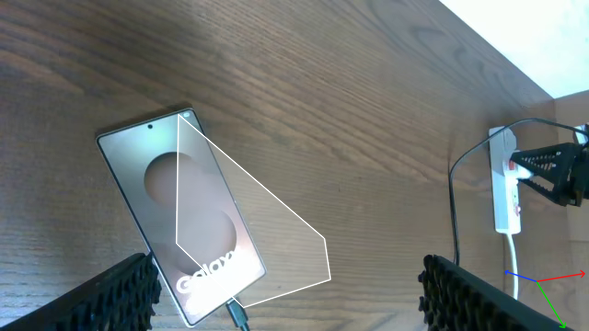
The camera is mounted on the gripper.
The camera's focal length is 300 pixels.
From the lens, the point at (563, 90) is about 850 millimeters away.
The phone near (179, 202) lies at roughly 241 millimeters from the camera.
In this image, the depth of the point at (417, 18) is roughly 507 millimeters.
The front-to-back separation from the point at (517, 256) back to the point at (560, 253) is 146 millimeters.
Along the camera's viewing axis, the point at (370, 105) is 404 millimeters out.
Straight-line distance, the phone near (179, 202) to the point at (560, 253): 944 millimeters.
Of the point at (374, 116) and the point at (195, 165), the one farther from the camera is the point at (374, 116).
